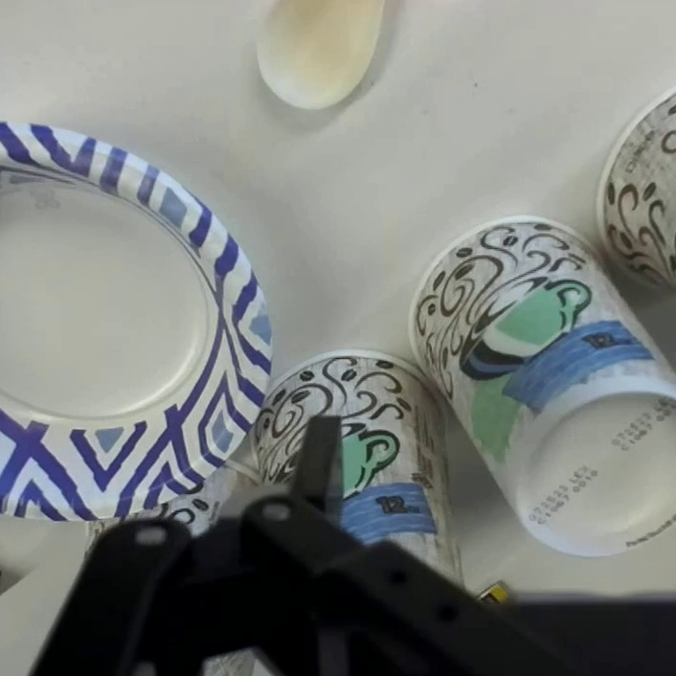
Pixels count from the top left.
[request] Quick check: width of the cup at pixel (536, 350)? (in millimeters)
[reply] 63 millimeters
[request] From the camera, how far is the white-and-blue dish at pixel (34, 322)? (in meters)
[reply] 0.272 meters
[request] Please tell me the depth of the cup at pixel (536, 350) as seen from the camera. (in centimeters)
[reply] 21.0 centimeters
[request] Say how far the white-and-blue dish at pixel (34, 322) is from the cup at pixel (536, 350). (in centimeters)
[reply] 19.3 centimeters
